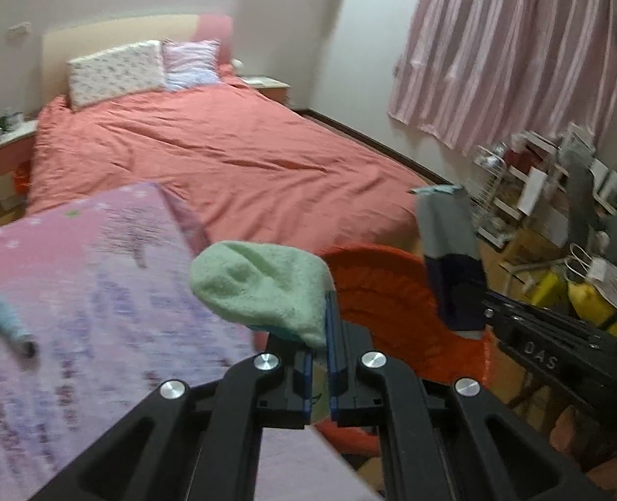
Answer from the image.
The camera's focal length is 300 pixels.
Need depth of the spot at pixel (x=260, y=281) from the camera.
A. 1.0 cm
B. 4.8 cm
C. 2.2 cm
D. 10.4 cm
D

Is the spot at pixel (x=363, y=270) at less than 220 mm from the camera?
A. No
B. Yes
A

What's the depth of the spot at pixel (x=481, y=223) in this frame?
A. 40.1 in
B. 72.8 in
B

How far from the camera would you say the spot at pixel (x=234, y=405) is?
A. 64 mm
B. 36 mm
A

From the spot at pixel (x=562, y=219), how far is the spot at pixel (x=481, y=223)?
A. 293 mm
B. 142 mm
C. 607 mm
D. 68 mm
C

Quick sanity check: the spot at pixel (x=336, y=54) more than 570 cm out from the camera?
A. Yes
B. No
B

